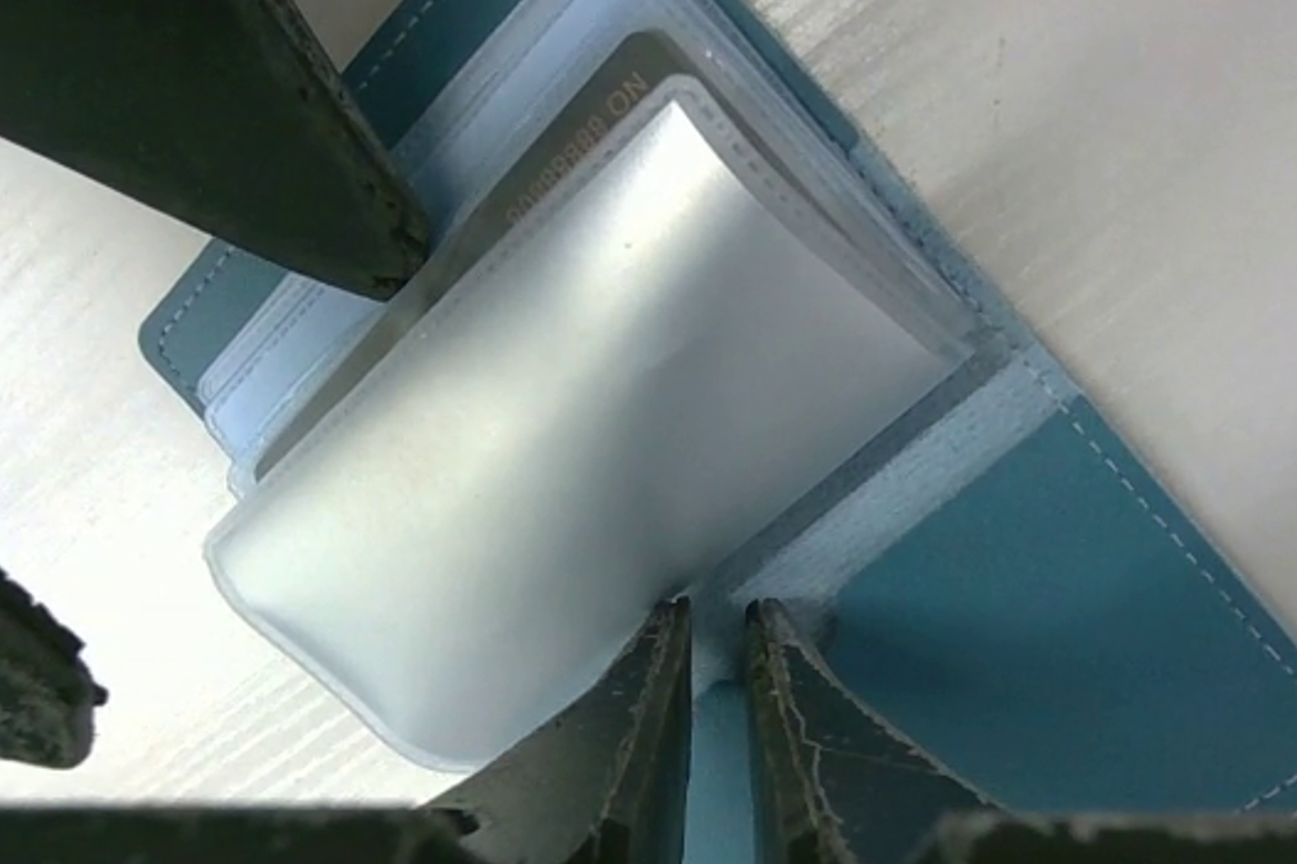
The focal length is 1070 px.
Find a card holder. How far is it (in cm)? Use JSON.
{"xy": [655, 365], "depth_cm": 11.7}
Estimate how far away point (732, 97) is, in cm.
13.6
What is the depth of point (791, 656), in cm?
11.8
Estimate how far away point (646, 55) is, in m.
0.137
